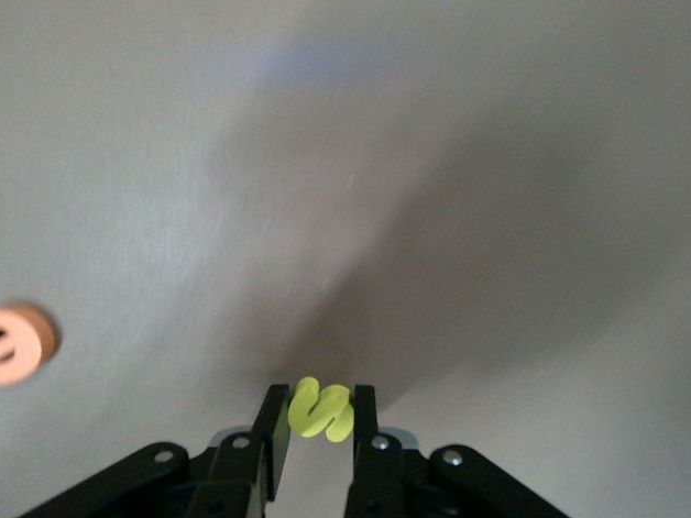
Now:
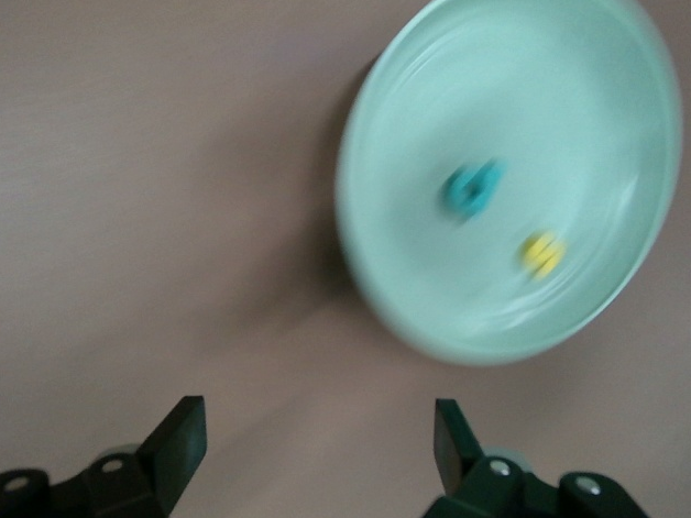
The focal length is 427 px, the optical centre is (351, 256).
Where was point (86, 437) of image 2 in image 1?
[402, 266]
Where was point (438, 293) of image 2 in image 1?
out of view
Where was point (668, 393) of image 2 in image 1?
out of view
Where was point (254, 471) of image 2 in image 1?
[636, 288]
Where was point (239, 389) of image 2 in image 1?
[595, 153]
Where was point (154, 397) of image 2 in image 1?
[480, 188]
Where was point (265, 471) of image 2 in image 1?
[652, 286]
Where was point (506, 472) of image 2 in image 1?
on the gripper
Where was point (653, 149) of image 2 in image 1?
out of view
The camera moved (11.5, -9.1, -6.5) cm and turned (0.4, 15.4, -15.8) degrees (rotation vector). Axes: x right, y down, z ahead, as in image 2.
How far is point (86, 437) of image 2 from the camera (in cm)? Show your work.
Match in image 1: (402, 266)
Lens distortion: small
Corrected for the turn = (402, 266) rotated by (-0.4, -15.4, 15.8) degrees = (283, 267)
Disparity in x = 283 - 86 = 197 px
Pixels from centre = 283 - 351 = -68 px
Depth = (focal length * move right - pixels from centre * move ahead) / disparity = (427 * 11.5 - (-68) * (-6.5)) / 197 = (4910.5 - 442) / 197 = 4468.5 / 197 = 22.7 cm
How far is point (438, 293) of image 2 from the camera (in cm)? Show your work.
Match in image 1: out of view, so can't triangulate
Depth by eye: about 24.4 cm
